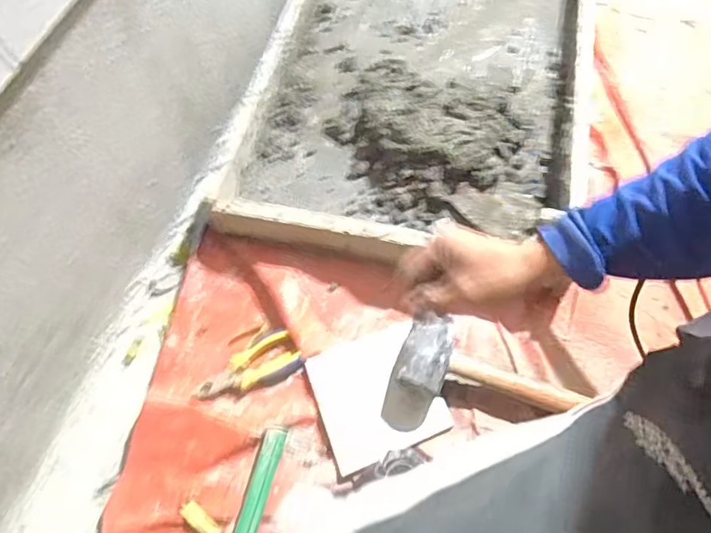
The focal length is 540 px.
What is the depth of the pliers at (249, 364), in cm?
71.3
